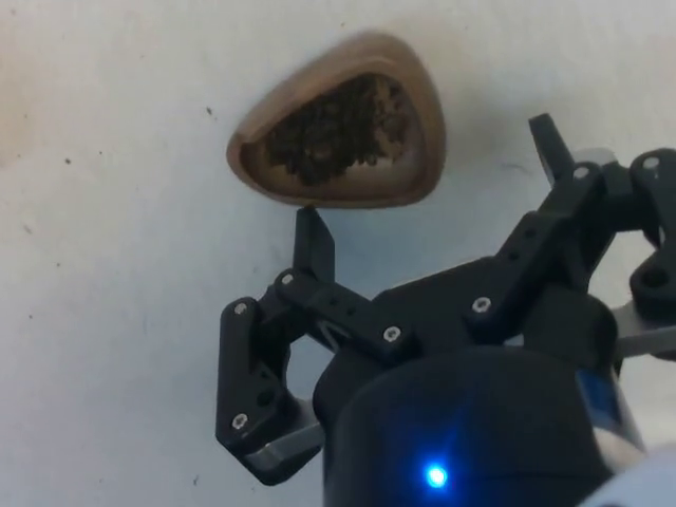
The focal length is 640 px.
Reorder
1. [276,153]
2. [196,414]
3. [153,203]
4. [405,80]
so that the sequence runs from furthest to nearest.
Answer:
[196,414] > [153,203] > [276,153] > [405,80]

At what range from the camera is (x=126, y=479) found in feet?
1.706

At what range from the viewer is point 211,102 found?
0.293 meters

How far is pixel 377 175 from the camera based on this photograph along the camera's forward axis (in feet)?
0.997

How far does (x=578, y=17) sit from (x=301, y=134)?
123mm

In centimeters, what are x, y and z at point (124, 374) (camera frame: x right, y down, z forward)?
(-14.3, 7.3, 42.9)

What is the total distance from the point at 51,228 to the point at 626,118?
0.292 m

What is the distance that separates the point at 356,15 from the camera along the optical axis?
26.4 cm

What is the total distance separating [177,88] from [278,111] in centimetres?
5.4

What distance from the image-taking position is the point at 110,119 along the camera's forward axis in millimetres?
302

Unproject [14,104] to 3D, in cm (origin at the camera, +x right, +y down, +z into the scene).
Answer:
(-15.0, -7.4, 29.9)

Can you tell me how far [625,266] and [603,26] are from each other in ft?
0.443

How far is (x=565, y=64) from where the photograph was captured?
10.73 inches

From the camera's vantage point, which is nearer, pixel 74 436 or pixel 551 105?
pixel 551 105

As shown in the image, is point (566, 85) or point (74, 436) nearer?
point (566, 85)

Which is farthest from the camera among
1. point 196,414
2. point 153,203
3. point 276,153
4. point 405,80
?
point 196,414

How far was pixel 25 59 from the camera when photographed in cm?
28.4

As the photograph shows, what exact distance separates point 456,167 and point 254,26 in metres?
0.113

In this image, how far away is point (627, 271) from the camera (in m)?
0.346

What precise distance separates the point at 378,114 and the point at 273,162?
0.054m

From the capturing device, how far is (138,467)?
50.8 centimetres

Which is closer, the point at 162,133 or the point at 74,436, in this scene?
the point at 162,133

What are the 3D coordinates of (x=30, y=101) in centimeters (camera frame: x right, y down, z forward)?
(-14.2, -7.5, 29.8)
